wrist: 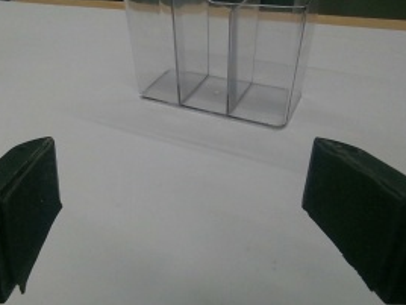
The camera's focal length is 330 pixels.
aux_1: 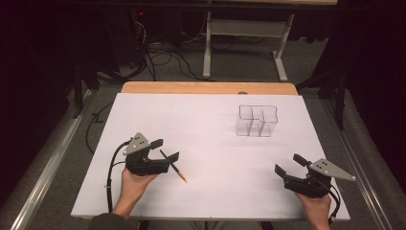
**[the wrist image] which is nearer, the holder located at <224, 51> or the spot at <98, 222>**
The spot at <98, 222>.

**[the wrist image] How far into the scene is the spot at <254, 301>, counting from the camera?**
About 15.4 centimetres.

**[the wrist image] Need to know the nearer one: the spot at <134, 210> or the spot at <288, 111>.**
The spot at <134, 210>.

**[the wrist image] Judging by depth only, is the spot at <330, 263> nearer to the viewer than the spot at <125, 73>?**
Yes.

